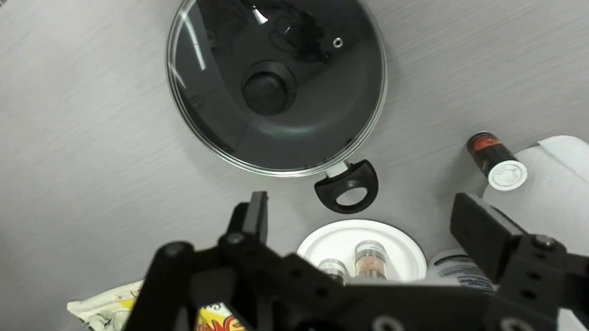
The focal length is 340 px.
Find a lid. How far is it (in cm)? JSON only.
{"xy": [277, 65], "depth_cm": 33.9}
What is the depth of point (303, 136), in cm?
50.1
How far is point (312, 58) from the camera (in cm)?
37.4
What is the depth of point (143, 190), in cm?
61.6
